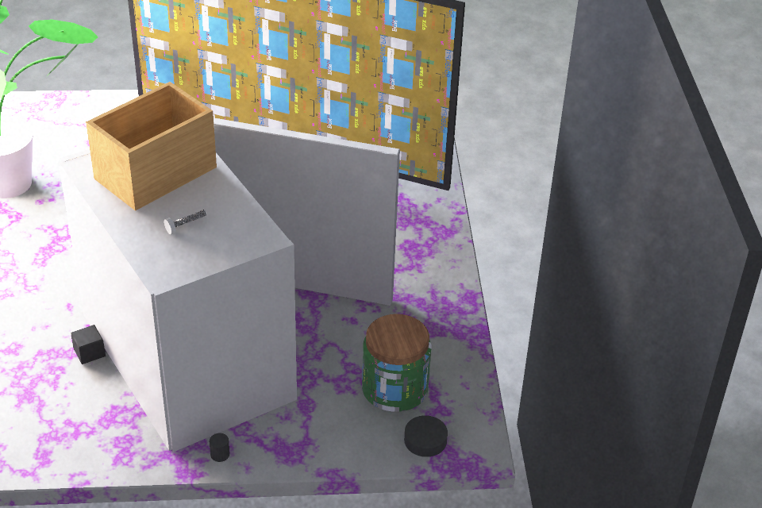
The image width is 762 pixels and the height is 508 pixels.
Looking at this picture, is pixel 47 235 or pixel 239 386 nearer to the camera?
pixel 239 386

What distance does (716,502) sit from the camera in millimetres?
2772

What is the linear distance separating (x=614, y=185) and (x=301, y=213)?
498 mm

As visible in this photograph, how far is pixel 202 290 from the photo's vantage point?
1.53m

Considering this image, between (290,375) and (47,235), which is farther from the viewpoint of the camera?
(47,235)

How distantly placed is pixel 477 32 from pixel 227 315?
268.1 centimetres

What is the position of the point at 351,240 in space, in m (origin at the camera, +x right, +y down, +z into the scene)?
(-0.040, -0.019, 1.814)

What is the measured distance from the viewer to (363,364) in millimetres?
1718

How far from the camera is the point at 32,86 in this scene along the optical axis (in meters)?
3.82

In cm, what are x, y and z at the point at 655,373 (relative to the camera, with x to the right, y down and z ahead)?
(36.9, 16.1, 179.7)

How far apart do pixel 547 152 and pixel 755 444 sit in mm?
1090

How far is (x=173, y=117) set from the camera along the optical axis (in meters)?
1.68

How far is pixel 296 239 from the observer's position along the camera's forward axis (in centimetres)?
183.7

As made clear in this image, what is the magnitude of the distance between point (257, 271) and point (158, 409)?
235 mm

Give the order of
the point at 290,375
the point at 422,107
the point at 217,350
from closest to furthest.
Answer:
the point at 217,350
the point at 290,375
the point at 422,107

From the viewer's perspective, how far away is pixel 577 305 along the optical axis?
2274 mm

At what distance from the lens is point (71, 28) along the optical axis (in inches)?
76.00
